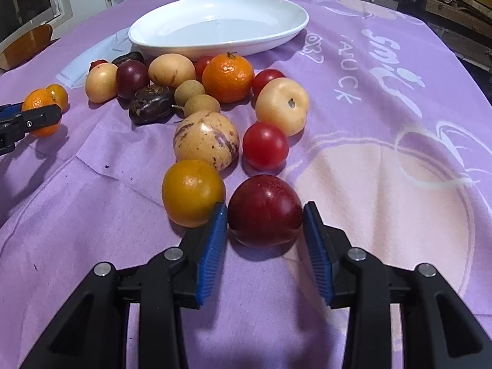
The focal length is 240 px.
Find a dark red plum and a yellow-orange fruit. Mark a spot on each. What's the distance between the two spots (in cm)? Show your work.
Dark red plum: pixel (265, 210), depth ≈ 11.0 cm
Yellow-orange fruit: pixel (192, 191), depth ≈ 12.0 cm
Offset across the image ≈ 3.8 cm
Depth offset = 12.0 − 11.0 = 1.0 cm
Distance = √(offset across the image² + depth offset²) = √(3.8² + 1.0²) = 3.9 cm
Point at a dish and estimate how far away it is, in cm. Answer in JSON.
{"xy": [284, 33], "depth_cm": 24.1}
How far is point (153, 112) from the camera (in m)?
0.186
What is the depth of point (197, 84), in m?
0.198
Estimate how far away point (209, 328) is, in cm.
10.0
